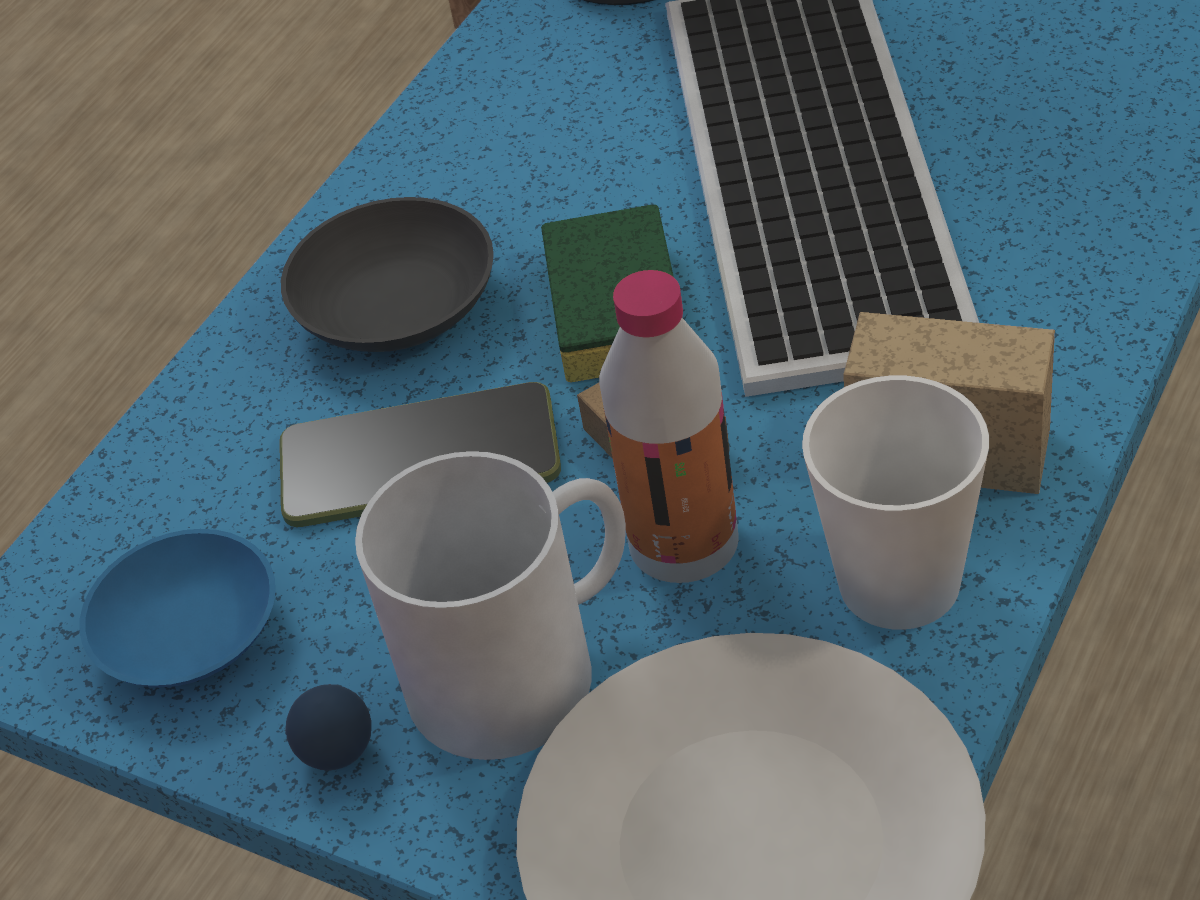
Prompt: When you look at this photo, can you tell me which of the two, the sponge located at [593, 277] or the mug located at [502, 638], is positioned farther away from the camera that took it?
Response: I think the sponge.

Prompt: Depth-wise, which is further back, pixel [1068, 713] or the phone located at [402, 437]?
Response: My answer is pixel [1068, 713].

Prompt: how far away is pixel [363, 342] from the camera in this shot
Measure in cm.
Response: Looks like 110.6 cm.

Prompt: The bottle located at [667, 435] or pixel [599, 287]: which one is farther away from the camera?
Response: Pixel [599, 287] is more distant.

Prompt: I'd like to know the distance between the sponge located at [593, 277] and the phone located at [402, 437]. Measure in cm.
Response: Straight line: 14.0 cm.

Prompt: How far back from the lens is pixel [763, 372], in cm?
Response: I'd say 107.6 cm.

